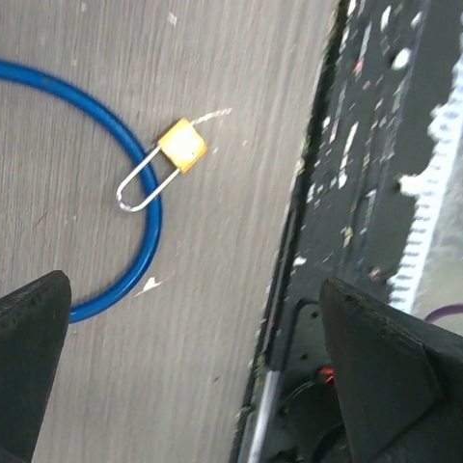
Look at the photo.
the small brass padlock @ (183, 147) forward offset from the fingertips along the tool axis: 15.1 cm
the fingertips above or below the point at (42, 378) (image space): above
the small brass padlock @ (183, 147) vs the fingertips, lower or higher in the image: higher
